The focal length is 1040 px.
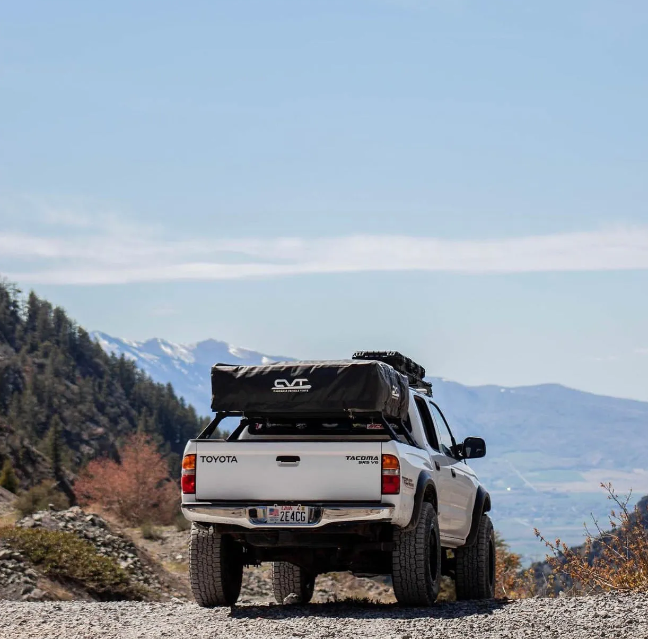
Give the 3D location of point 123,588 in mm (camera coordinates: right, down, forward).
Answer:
(-4733, 6349, 24496)

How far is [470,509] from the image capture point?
1224 cm

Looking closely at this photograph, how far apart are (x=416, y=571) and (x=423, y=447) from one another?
1.62 meters

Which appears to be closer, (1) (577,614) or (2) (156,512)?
(1) (577,614)

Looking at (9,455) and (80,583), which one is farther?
(9,455)

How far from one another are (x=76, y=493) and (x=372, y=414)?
6631cm

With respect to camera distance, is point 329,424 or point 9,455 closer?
point 329,424

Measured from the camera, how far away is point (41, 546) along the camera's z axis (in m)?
22.9

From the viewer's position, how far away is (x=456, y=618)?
8.66 m

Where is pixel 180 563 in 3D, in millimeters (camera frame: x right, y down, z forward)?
(-5461, 9246, 39399)

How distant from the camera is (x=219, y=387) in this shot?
10.0 meters

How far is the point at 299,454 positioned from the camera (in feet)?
30.7

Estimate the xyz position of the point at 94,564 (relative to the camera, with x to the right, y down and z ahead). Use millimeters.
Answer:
(-5346, 5720, 24216)

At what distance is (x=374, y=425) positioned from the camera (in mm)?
10279

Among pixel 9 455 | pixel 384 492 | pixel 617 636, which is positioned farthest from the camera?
pixel 9 455

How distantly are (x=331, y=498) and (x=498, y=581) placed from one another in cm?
1571

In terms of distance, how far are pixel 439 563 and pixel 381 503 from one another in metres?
1.49

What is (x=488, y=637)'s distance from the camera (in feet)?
25.1

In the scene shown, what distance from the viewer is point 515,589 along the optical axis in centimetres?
2005

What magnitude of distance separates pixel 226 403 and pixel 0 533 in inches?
591

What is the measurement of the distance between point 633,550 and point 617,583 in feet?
2.42

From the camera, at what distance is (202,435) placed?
10.1m

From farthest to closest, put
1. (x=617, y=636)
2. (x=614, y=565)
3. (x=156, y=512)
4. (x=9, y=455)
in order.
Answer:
(x=9, y=455) > (x=156, y=512) > (x=614, y=565) > (x=617, y=636)
